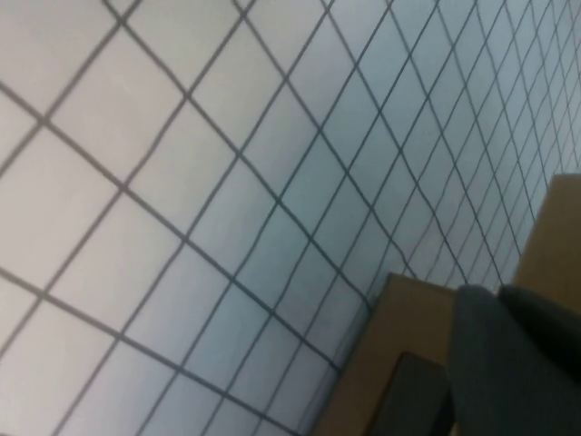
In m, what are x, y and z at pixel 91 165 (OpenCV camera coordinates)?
(-0.068, -0.021, 0.196)

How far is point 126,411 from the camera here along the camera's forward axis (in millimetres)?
227

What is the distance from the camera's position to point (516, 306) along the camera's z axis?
0.317 feet

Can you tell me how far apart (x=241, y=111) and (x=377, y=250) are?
160 millimetres

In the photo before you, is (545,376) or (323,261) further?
(323,261)

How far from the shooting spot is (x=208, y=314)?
255mm

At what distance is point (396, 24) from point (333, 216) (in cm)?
12.9

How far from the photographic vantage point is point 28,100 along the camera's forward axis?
176 millimetres

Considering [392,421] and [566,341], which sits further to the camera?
[392,421]

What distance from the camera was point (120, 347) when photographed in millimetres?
219

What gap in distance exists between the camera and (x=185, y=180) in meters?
0.23

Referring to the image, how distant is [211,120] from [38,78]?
0.08 metres

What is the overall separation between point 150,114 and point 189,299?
0.08 meters

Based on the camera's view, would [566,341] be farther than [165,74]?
No

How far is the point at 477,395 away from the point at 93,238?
0.571 ft

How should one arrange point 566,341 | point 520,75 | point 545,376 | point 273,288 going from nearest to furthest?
point 545,376 → point 566,341 → point 273,288 → point 520,75

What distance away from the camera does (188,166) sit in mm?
231

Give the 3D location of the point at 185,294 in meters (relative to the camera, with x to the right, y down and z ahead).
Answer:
(-0.043, 0.031, 0.242)

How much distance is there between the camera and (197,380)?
0.26 metres

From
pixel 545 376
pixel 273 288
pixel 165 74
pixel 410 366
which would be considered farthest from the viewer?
pixel 410 366

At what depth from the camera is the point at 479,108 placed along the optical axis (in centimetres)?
46.6

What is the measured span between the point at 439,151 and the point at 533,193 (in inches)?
10.18

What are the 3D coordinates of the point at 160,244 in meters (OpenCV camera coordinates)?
(-0.051, 0.008, 0.226)
